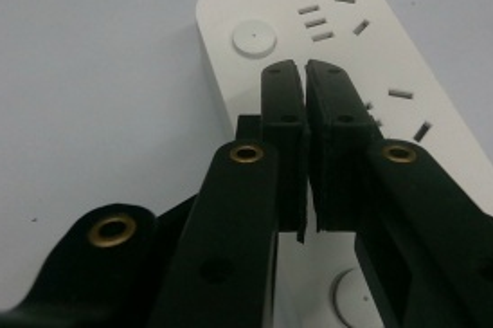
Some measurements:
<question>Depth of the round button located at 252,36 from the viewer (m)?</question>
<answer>0.130</answer>
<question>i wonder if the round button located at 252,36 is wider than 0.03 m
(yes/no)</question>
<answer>No</answer>
